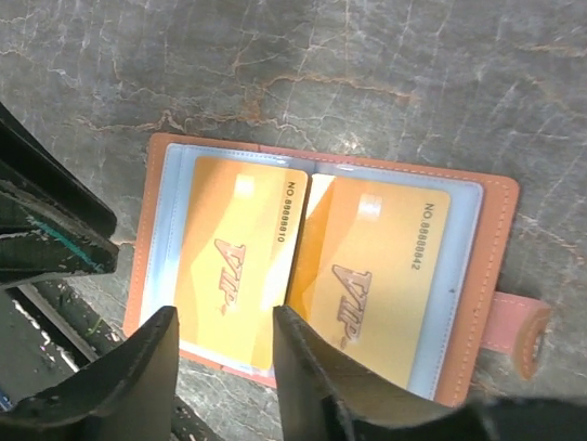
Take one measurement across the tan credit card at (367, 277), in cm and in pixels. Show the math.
Physical span ~ 5.2 cm
Edges: (296, 262), (429, 290)
Span in the image = sqrt((429 - 296)**2 + (290 - 262)**2) = 136 px
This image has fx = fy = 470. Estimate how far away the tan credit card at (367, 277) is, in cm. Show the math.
Depth = focal length * physical span / span in the image = 470 * 5.2 / 136 = 18.0 cm
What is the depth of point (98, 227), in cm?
20.6
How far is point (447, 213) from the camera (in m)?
0.17
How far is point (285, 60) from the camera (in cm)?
20.1
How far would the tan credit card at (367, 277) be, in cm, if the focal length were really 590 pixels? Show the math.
Depth = focal length * physical span / span in the image = 590 * 5.2 / 136 = 22.6 cm
